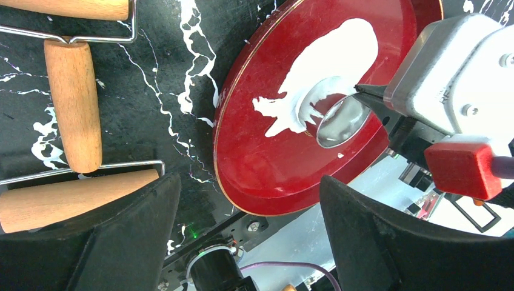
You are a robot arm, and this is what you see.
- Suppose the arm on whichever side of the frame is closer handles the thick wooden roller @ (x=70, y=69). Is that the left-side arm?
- yes
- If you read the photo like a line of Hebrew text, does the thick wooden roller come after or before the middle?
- after
